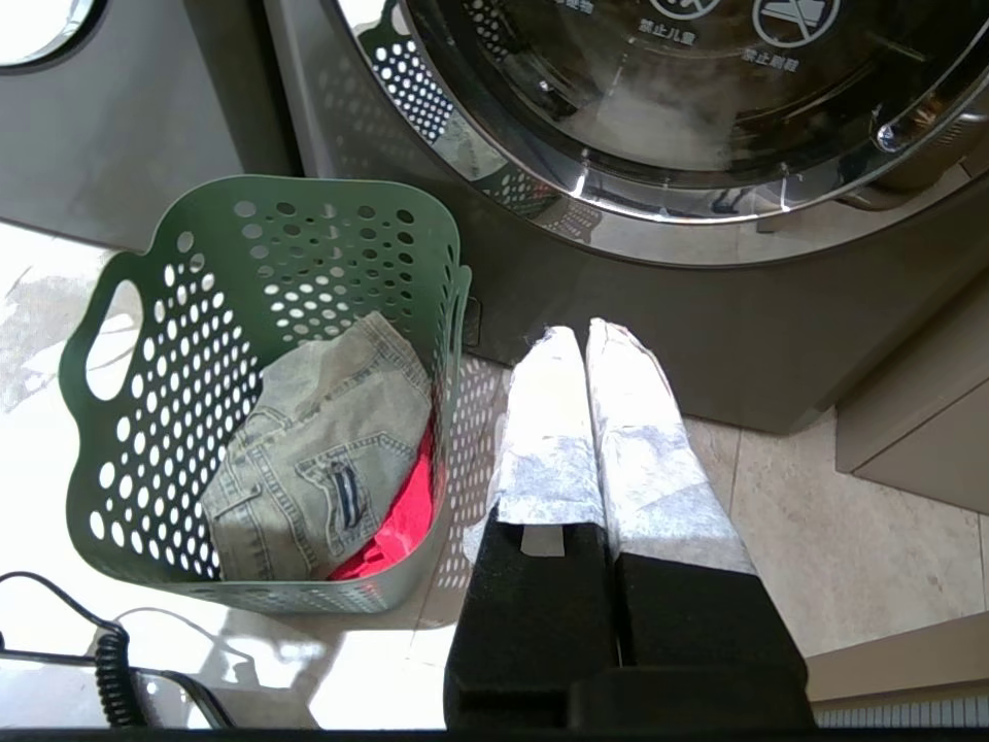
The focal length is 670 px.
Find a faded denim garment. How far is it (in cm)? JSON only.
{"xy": [299, 496], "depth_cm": 64.1}
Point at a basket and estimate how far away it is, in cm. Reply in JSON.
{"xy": [284, 254], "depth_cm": 71.1}
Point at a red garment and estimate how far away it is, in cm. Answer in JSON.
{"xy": [408, 521], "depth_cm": 68.8}
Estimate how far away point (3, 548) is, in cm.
72.8
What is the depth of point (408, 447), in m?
0.706
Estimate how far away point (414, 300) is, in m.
0.770
